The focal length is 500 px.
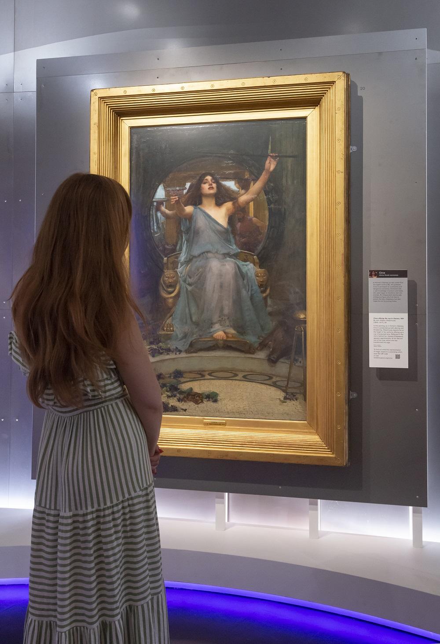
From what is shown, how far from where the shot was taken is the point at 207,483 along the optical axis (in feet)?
12.0

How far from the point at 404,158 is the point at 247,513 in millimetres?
2782

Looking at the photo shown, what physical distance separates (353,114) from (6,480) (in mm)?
3898

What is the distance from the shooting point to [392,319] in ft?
11.2

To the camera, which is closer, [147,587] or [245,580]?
[147,587]

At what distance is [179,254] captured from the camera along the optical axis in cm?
368

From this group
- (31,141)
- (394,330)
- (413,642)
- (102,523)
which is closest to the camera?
(102,523)

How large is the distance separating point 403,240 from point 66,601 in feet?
9.43

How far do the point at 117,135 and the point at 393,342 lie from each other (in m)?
2.53

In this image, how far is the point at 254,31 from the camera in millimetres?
3754

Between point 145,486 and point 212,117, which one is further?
point 212,117

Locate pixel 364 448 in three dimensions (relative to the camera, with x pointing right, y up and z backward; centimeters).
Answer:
(100, -87, -344)

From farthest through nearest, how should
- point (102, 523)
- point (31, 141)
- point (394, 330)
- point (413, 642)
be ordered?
point (31, 141) → point (394, 330) → point (413, 642) → point (102, 523)

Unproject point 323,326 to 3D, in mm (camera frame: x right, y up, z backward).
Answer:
(711, -29, -3432)

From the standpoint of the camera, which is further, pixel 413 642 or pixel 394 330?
pixel 394 330

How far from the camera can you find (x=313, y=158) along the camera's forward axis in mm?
3475

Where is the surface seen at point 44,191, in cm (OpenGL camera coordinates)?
(-138, 102, -393)

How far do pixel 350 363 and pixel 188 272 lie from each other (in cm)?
132

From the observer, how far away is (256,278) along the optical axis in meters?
3.57

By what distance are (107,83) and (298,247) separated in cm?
195

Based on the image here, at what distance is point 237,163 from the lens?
3.61 meters

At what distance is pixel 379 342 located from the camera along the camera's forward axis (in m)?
3.42

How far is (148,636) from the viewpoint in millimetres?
1817
